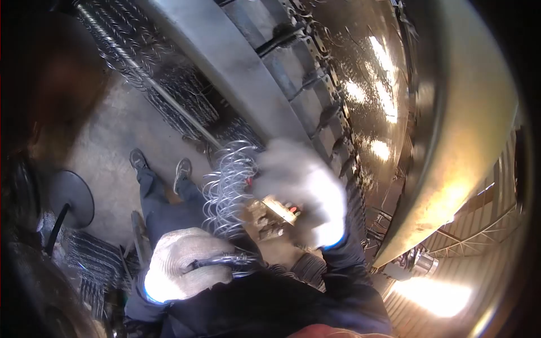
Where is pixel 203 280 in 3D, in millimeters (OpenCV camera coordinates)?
(-67, 125, 158)

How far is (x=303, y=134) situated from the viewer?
25.1 centimetres

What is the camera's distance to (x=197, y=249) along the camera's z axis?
150 mm

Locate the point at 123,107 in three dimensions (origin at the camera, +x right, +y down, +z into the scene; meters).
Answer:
(-0.847, -0.379, 0.744)

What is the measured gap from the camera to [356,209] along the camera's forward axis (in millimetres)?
576

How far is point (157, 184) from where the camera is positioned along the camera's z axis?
81.9 centimetres

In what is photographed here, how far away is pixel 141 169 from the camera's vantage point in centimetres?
86.8

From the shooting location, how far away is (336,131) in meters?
0.302

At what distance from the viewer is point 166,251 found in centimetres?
14.5

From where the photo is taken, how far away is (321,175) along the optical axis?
0.627 ft

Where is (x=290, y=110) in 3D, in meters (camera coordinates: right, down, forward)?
(0.037, -0.079, 0.222)

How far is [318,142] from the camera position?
0.926 ft
